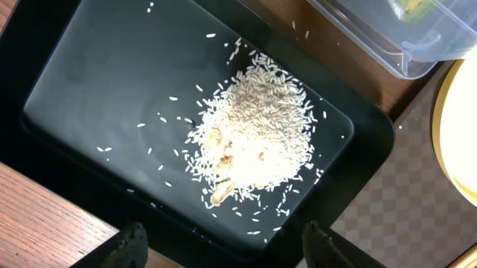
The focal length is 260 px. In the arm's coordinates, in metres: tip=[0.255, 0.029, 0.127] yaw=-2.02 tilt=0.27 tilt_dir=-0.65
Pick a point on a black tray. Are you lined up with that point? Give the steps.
Black tray: pixel (42, 136)
Where the gripper would land: (213, 154)
Offset right in the picture ≈ -0.147 m
Offset up in the picture ≈ 0.014 m
Picture right, in the arm's axes = (cos(yaw), sin(yaw)) = (cos(-2.02), sin(-2.02)) = (-0.434, -0.901)
Picture up, in the arm's axes = (-sin(yaw), cos(yaw)) = (0.901, -0.434)
Move = offset right × picture right + offset up × picture up = -0.147 × (-0.434, -0.901) + 0.014 × (0.901, -0.434) = (0.076, 0.126) m
New position = tip + move = (0.255, 0.029) + (0.076, 0.126) = (0.331, 0.155) m
Length of the move = √(0.076² + 0.126²) = 0.147 m
Lined up (within 0.02 m)? 0.147 ≥ 0.02, so no
